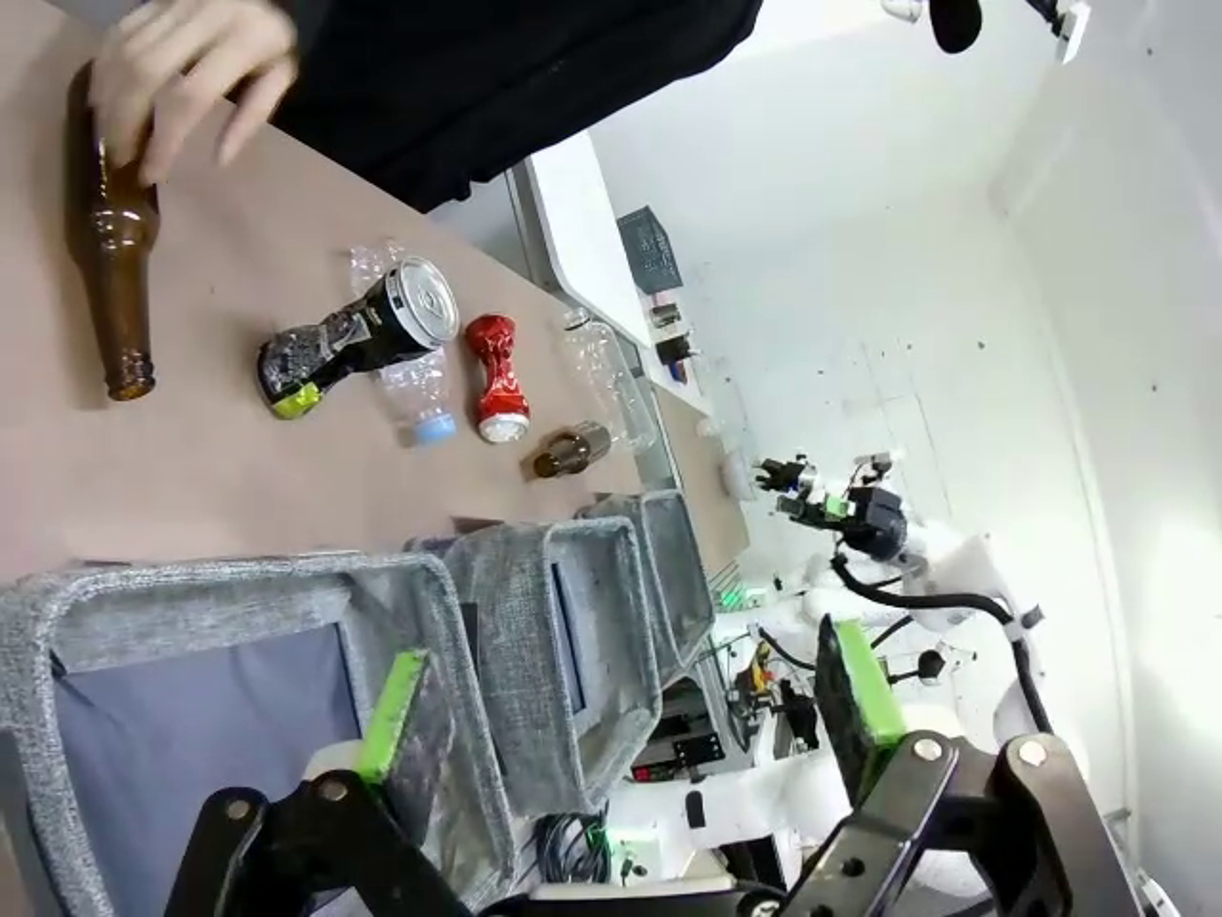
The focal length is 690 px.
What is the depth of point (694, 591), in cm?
108.2
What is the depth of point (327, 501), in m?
0.437
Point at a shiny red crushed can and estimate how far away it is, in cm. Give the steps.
Location: (501, 375)
Edge pixels: (489, 314), (506, 442)
Size in the image = √((506 − 489)² + (442 − 314)²) = 129 px
Actual size ≈ 13.4 cm
Depth = focal length × actual size ÷ size in the image = 690 × 13.4 ÷ 129 = 71.7 cm
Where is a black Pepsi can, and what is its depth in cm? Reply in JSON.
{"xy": [365, 335], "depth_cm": 37.1}
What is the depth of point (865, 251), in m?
3.181
